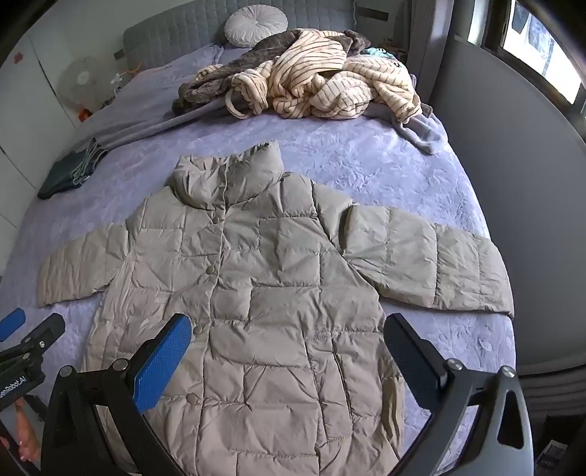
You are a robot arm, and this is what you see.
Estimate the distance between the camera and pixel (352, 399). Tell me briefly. Depth: 23.6 cm.
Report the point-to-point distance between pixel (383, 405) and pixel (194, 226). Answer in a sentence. I'd say 42.6 cm.
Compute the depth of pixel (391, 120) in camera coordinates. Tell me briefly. 54.9 cm.
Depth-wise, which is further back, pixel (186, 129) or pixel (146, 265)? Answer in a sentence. Pixel (186, 129) is deeper.
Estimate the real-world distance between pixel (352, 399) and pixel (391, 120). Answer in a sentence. I'd say 65.6 cm.
